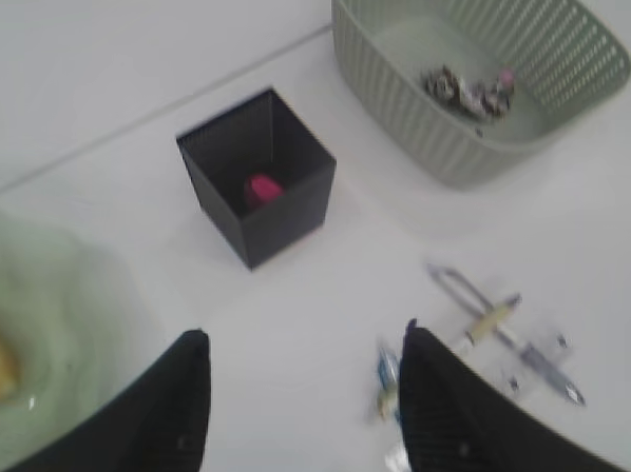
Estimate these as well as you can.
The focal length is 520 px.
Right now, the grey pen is 0.302 meters from the gripper tips.
